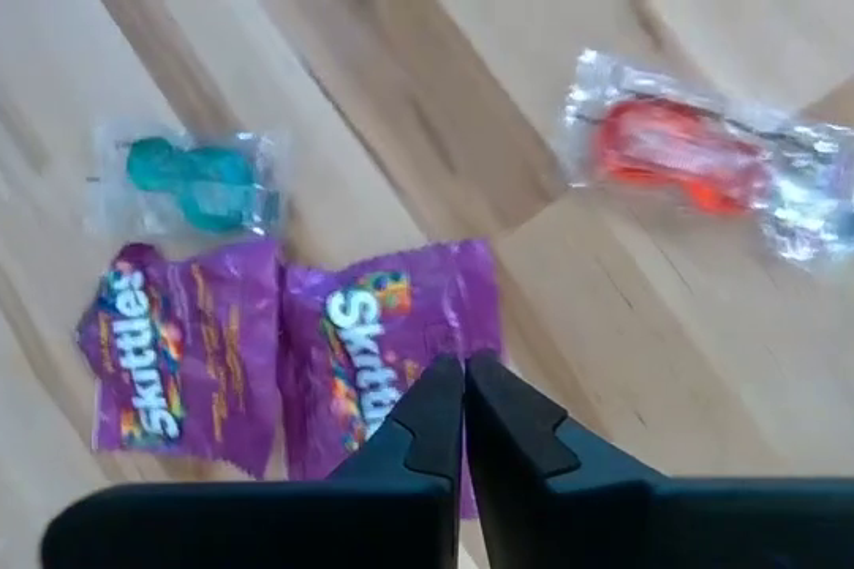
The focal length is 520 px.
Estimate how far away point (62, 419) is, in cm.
18.3
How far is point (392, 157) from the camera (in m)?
0.16
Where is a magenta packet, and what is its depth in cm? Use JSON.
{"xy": [177, 329], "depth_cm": 16.4}
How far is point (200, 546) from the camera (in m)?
0.04
